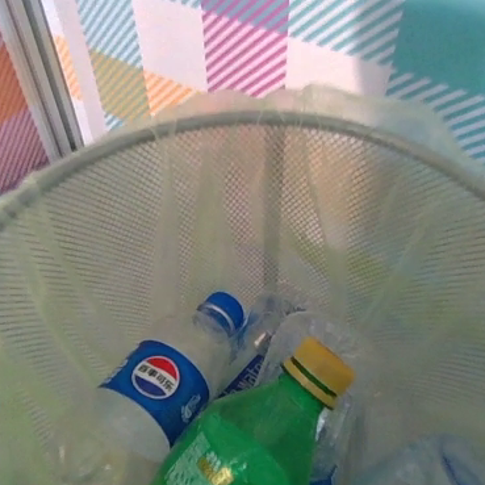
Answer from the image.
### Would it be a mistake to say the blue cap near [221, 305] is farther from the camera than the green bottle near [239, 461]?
No.

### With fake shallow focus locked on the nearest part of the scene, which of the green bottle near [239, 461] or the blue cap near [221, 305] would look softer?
The blue cap.

